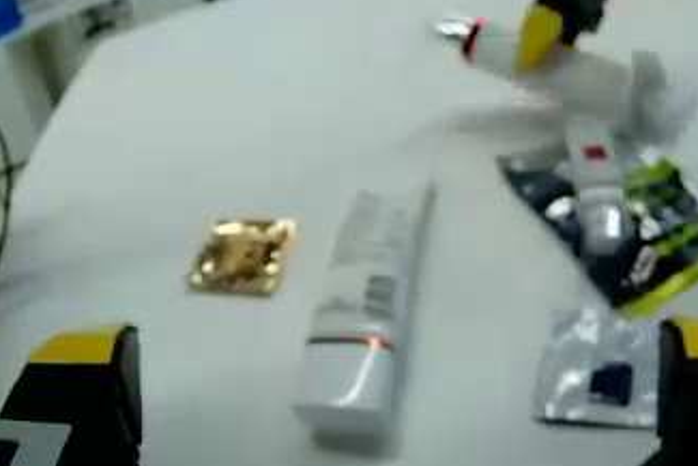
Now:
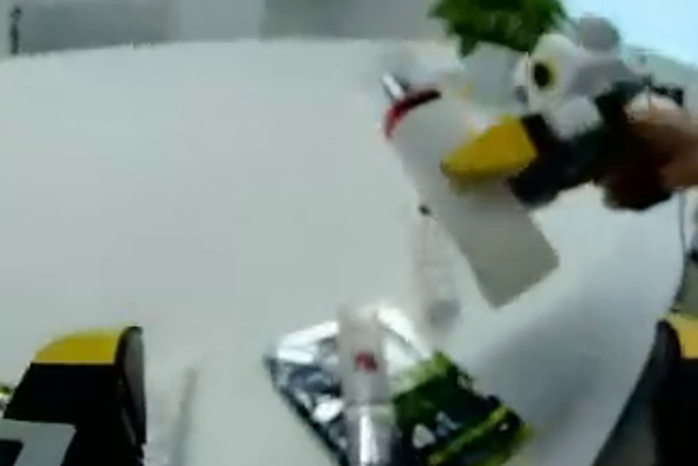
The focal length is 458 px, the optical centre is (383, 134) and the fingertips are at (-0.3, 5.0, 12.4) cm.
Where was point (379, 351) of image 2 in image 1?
[606, 144]
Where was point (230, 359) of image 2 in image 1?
[465, 175]
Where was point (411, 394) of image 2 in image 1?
[639, 190]
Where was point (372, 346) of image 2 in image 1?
[601, 143]
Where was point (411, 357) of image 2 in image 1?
[636, 164]
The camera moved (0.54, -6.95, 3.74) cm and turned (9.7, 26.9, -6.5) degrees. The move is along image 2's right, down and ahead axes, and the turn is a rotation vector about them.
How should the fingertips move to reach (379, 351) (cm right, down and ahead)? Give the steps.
In image 1: (606, 144)
Lens distortion: too large to triangulate
Estimated depth ≈ 25.8 cm
Right of the camera ≈ -0.3 cm
Down from the camera ≈ 13.2 cm
Offset = (right, down, depth) - fingertips = (-0.3, 13.2, 25.8) - (-0.3, 5.0, 12.4) = (0.0, 8.2, 13.4) cm
Is that point where the fingertips would close? no
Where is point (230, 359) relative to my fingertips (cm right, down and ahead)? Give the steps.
In image 1: (465, 175)
Lens distortion: too large to triangulate
Estimated depth ≈ 26.4 cm
Right of the camera ≈ -10.1 cm
Down from the camera ≈ 14.8 cm
Offset = (right, down, depth) - fingertips = (-10.1, 14.8, 26.4) - (-0.3, 5.0, 12.4) = (-9.8, 9.8, 14.0) cm
Is that point where the fingertips would close? no
